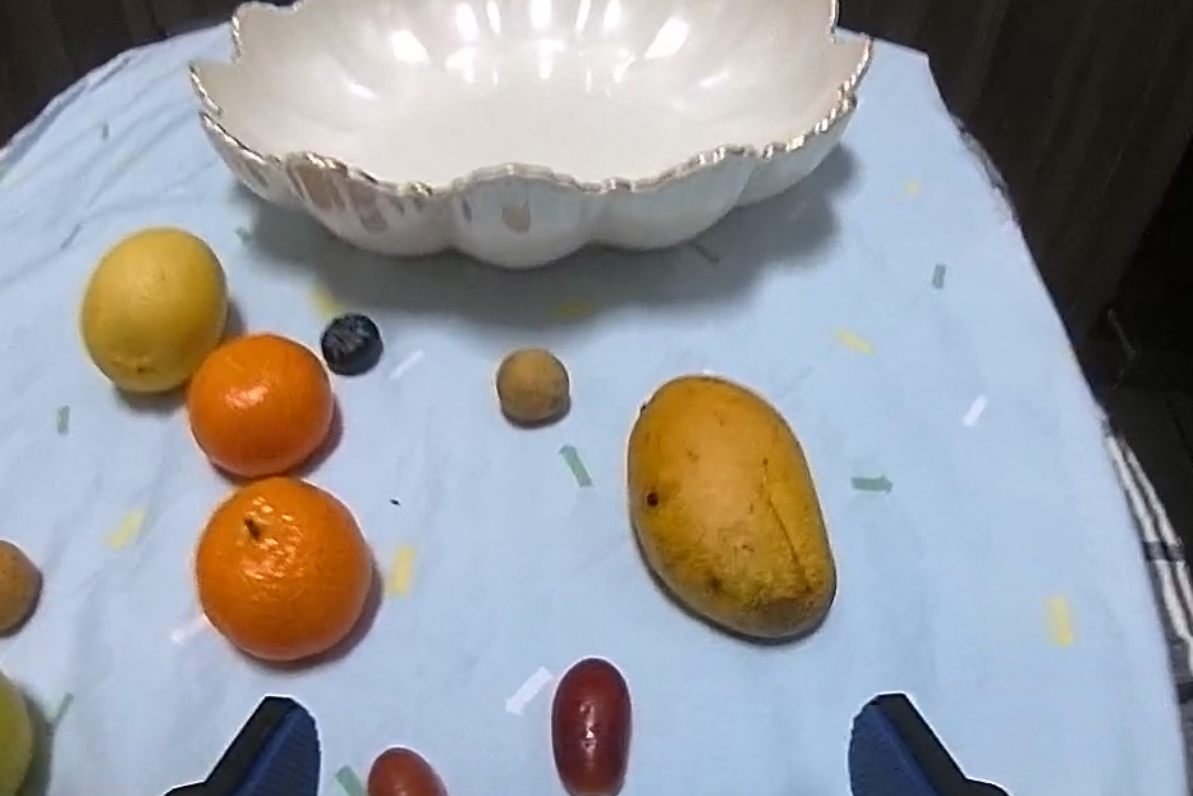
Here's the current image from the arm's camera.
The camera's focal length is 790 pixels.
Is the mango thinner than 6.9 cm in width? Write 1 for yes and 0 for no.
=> 1
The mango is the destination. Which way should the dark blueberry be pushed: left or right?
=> right
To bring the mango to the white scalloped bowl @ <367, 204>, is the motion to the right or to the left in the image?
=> left
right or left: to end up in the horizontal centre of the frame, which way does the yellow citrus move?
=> right
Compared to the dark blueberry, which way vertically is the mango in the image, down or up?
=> down
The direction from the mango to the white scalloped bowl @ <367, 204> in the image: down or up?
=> up
